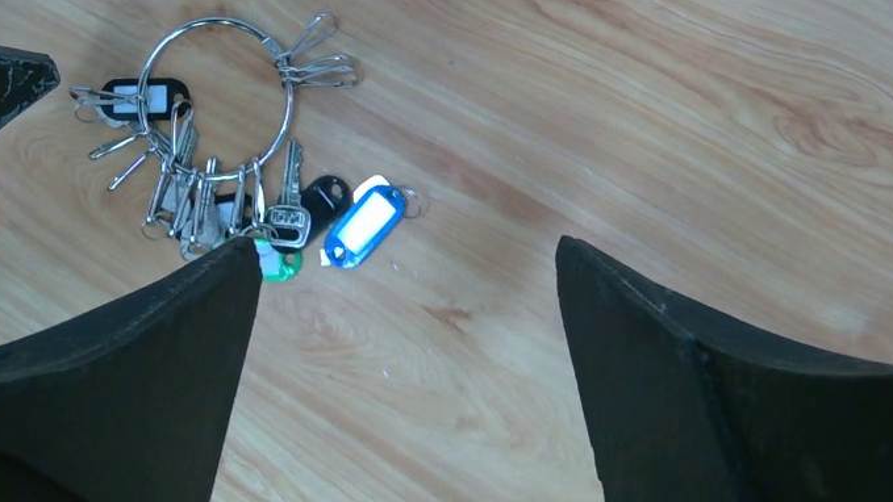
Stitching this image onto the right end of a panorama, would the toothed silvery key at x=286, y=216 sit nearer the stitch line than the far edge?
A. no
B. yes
B.

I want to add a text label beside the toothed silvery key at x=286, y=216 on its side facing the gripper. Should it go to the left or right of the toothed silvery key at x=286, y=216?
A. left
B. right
B.

